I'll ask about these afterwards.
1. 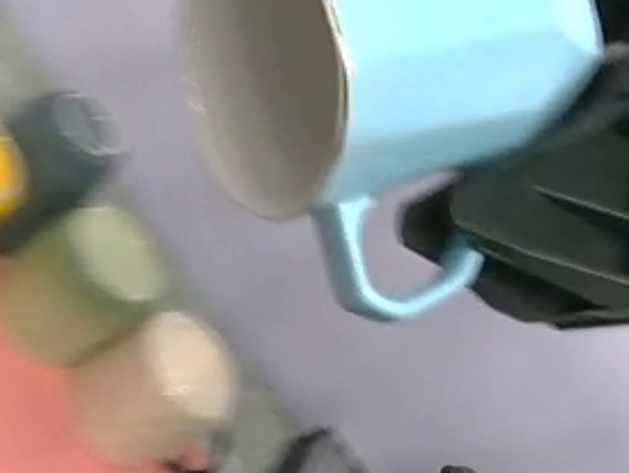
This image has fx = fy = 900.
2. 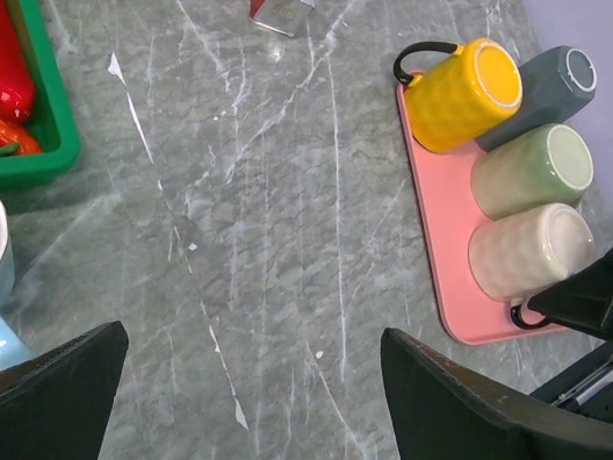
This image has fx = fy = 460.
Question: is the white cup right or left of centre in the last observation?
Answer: right

